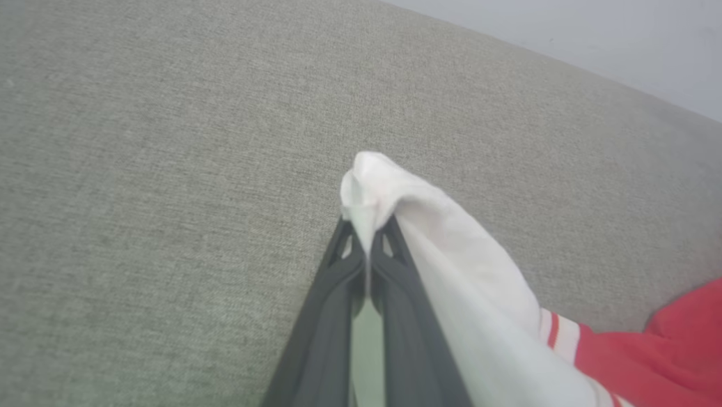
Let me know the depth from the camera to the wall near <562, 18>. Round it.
50 cm

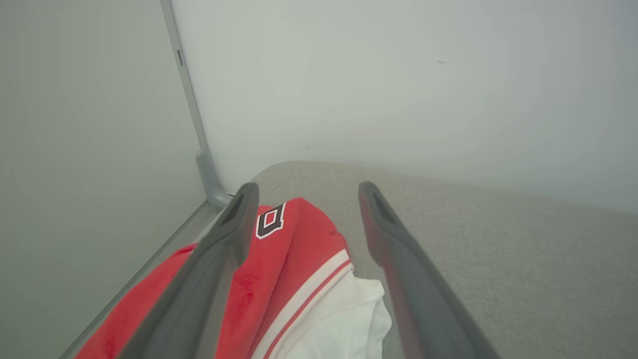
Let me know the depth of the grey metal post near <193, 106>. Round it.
71 cm

